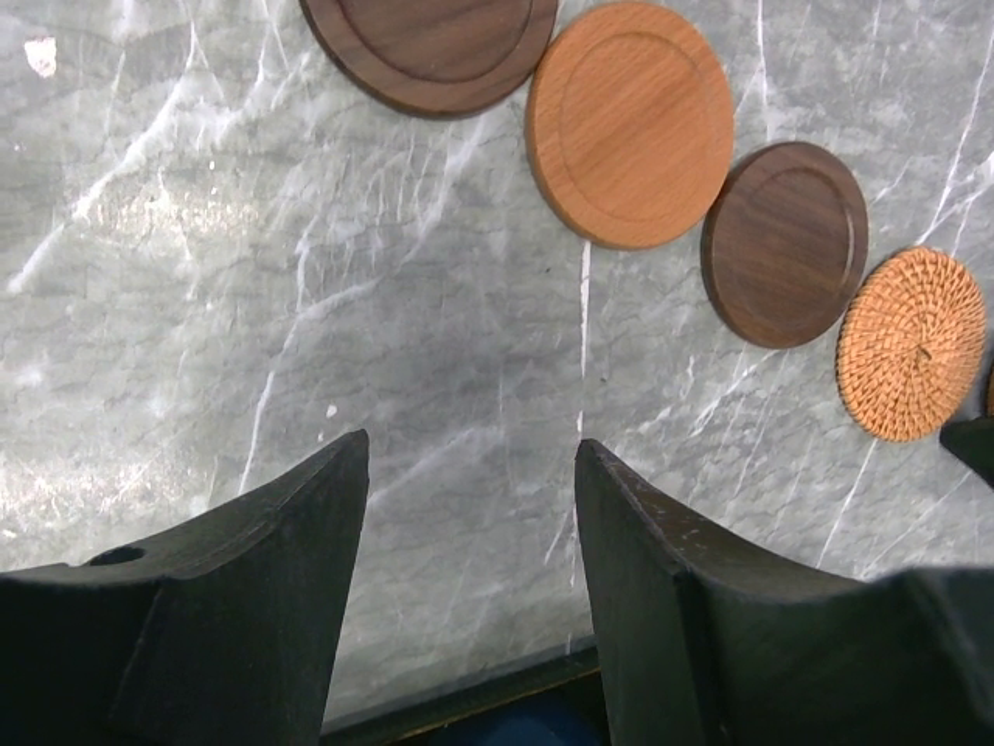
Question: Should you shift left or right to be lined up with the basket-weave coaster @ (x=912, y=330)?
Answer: Pretty sure it's right.

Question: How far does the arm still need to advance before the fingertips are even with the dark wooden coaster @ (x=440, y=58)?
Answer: Roughly 13.2 cm ahead of the tips.

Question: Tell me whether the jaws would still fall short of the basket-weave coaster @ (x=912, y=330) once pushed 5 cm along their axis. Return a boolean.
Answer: True

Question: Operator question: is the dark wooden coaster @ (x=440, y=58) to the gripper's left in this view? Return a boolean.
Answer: True

